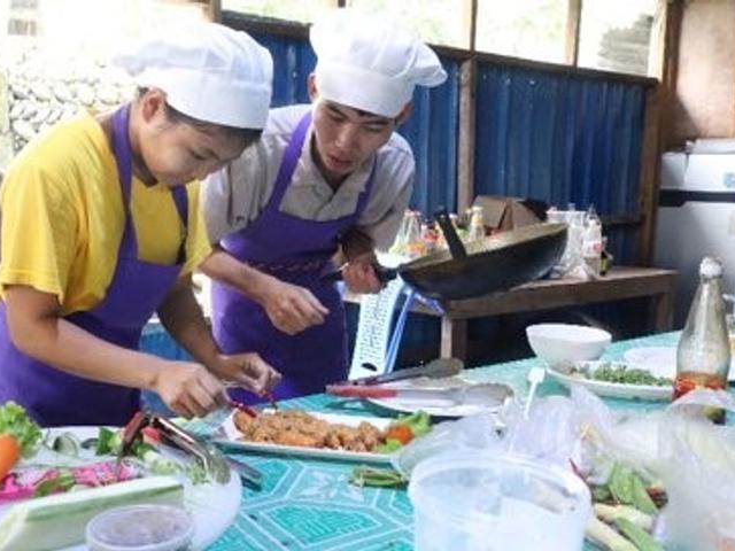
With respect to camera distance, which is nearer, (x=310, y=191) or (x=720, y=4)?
(x=310, y=191)

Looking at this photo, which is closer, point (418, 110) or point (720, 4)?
point (418, 110)

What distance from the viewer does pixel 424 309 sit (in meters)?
4.03

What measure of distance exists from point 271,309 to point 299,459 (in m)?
0.61

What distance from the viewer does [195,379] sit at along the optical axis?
122 centimetres

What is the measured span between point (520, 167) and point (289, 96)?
77.0 inches

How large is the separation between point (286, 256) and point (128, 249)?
76 centimetres

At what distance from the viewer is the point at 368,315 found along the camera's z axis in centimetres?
383

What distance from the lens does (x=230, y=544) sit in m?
1.01

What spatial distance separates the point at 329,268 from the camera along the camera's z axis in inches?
92.2

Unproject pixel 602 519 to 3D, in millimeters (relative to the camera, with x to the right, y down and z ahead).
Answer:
(327, 340, 1068)

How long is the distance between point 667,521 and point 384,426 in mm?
529

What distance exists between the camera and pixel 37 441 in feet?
3.76

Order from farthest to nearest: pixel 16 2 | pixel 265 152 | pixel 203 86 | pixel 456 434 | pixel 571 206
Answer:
pixel 571 206, pixel 16 2, pixel 265 152, pixel 203 86, pixel 456 434

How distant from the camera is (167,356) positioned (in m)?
3.69

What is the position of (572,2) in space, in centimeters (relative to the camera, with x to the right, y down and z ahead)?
(145, -193, 542)

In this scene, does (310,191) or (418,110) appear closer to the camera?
(310,191)

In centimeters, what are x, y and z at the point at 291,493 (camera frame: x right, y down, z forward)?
(-12, 33, 117)

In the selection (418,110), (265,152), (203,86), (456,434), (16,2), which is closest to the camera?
(456,434)

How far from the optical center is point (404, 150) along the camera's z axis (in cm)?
234

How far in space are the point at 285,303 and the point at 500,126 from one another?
3659 millimetres

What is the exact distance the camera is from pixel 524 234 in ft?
6.17

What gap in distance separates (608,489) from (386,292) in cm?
260
